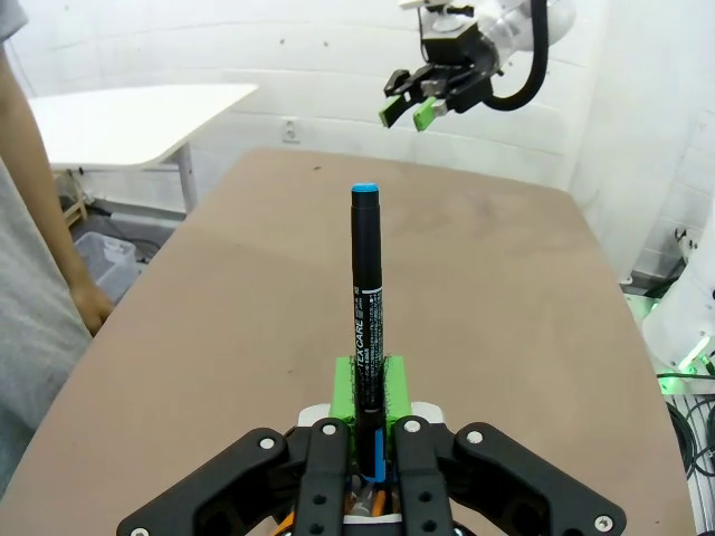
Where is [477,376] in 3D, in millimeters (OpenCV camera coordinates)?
(109, 93, 346)

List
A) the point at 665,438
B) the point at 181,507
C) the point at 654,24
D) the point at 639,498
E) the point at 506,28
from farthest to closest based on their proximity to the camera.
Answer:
1. the point at 654,24
2. the point at 506,28
3. the point at 665,438
4. the point at 639,498
5. the point at 181,507

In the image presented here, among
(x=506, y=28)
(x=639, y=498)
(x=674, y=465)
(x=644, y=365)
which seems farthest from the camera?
(x=506, y=28)

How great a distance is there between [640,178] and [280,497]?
5.977 feet

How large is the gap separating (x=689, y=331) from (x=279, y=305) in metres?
0.612

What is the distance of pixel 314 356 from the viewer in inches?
13.89

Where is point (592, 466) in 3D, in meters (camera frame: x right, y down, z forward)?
(0.200, 0.163, 0.275)

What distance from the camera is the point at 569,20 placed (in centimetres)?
39.0

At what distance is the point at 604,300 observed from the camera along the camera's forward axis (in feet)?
1.441

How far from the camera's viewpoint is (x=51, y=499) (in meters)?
0.212

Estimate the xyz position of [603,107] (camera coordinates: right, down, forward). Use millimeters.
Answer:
(945, -635, 1257)

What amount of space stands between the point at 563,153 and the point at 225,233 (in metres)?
1.421

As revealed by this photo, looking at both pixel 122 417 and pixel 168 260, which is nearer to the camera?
pixel 122 417

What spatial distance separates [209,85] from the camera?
109.5cm

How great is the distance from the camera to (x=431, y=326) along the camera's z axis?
391 millimetres

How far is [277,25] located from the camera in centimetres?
134.2

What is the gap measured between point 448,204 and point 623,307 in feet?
0.942

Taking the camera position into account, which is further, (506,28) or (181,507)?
(506,28)

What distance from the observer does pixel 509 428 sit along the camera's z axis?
0.306m

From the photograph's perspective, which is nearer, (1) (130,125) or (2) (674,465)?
(2) (674,465)

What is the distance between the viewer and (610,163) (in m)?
1.379

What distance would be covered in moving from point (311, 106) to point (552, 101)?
94.9 centimetres

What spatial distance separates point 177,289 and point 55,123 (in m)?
0.917
